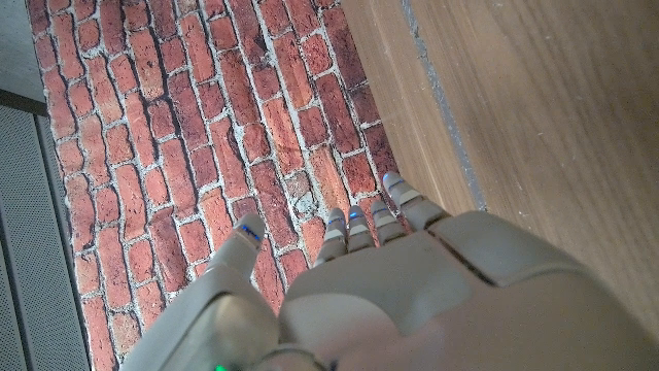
The front-to-back separation from the surface at (421,127) back to the surface at (359,53) is 19.3 cm.
Seen from the camera, the surface at (581,37) lies at a depth of 11.2 cm.
For the surface at (60,261) versus the surface at (365,22), closer to the camera is the surface at (365,22).
The depth at the surface at (59,109) is 61.2 cm.
From the look of it, the surface at (53,143) is 60.7 cm from the camera.
The Euclidean distance from the surface at (421,127) to the surface at (60,261) measures 164.7 cm.
Going straight from the surface at (365,22) to the surface at (359,53) covers 9.4 cm.
The distance separating the surface at (581,37) and the surface at (53,143) is roughly 97.9 cm.
